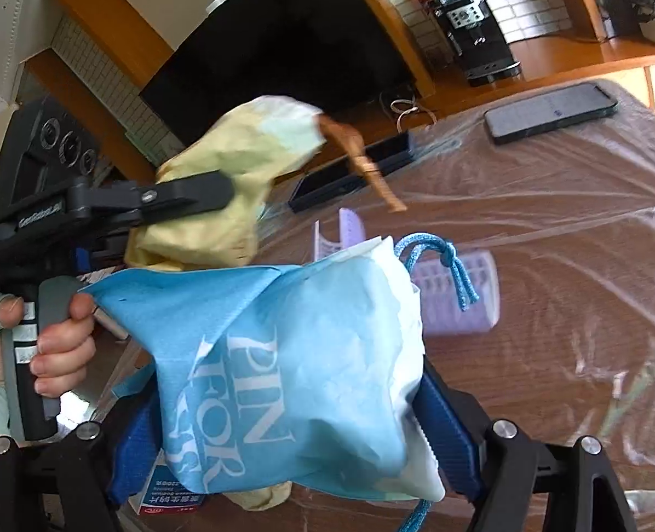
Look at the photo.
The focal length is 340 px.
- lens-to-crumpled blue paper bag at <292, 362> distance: 8cm
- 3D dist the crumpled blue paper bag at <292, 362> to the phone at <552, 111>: 32cm
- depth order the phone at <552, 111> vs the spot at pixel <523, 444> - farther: the phone at <552, 111>
